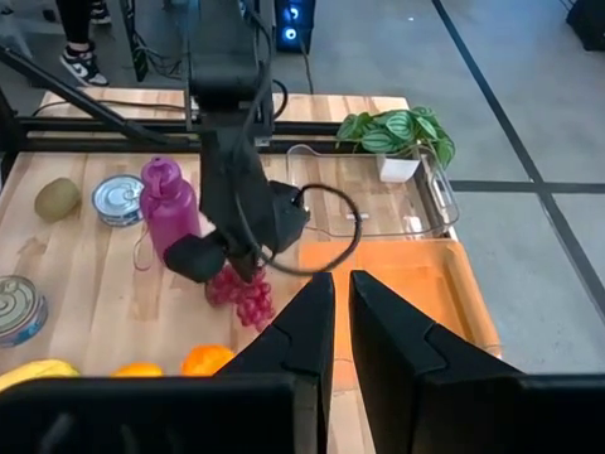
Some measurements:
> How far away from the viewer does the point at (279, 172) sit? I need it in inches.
Looks like 30.1 inches.
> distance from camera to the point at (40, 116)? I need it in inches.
Maybe 29.8 inches.
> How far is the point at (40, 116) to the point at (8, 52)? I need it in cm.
My estimate is 18.9 centimetres.
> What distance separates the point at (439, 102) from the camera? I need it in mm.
About 2330 millimetres from the camera.
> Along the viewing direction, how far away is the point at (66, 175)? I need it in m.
Estimated at 0.707 metres.
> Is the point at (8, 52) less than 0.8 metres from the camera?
yes
